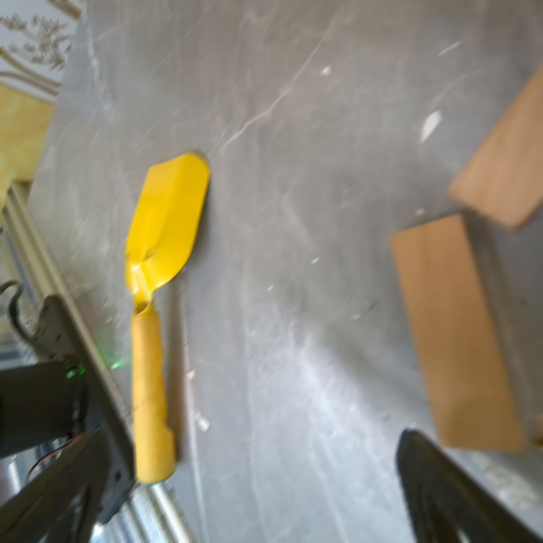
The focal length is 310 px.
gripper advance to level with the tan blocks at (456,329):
2.5 cm.
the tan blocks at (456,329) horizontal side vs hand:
Right.
